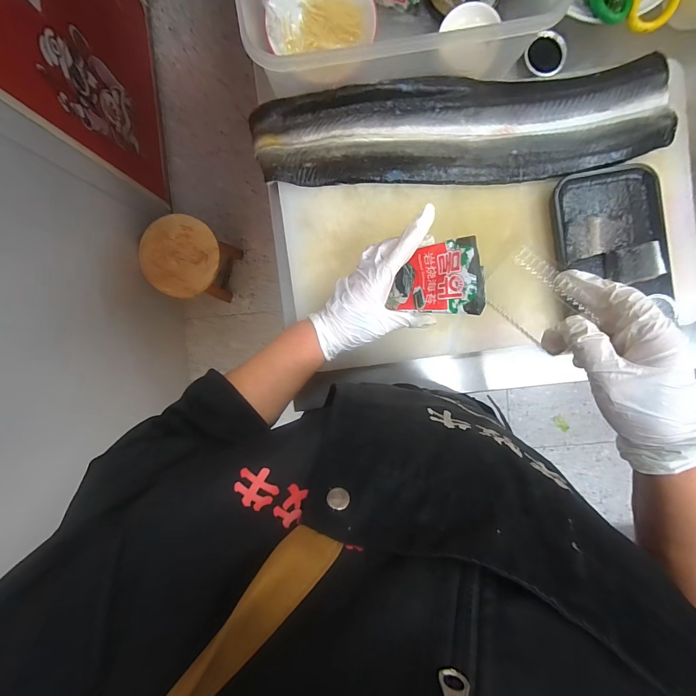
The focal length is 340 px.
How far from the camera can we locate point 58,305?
959mm

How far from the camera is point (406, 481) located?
0.203 m

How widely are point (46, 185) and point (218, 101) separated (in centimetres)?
66.6

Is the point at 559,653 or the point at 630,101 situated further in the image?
the point at 630,101

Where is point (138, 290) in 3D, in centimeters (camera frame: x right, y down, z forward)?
(-73.8, -19.9, 118.9)

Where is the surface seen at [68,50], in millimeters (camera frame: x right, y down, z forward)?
(-650, -689, 787)

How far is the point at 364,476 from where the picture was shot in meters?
0.202

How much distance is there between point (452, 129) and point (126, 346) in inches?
48.93

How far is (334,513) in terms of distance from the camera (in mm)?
182

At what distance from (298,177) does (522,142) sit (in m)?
0.292

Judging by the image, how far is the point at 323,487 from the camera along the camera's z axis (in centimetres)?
19.4

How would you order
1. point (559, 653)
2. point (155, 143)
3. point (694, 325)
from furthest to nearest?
point (155, 143), point (694, 325), point (559, 653)

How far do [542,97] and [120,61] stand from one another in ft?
3.785

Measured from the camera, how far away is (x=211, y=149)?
3.949 feet

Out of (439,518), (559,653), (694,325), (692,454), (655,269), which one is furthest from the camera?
(694,325)

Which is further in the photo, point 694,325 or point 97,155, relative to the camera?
point 97,155

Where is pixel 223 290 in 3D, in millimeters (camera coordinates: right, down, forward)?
(-452, -209, 1231)

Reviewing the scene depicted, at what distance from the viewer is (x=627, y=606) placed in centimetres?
16.5

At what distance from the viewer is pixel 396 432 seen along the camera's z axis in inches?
9.35

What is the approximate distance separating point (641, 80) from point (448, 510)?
0.590 metres

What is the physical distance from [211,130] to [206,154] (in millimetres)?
81

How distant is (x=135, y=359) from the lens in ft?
4.139

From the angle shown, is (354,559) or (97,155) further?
(97,155)
